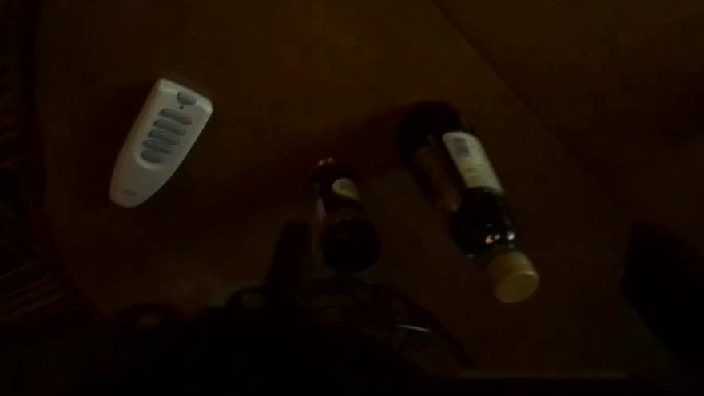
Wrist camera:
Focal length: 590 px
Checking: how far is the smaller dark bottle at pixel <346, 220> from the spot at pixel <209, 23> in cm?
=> 19.6 centimeters
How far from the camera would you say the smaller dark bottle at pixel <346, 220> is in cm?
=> 50.1 centimeters
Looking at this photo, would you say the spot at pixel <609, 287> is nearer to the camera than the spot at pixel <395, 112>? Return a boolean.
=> false
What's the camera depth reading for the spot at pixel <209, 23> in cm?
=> 46.7 centimeters
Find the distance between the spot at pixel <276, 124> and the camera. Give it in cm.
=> 53.9 centimeters
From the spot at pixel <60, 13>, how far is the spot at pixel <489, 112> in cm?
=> 38.9 centimeters
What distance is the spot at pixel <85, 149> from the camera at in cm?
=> 51.5 centimeters
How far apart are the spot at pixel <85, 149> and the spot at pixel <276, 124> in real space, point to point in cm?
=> 16.8 centimeters
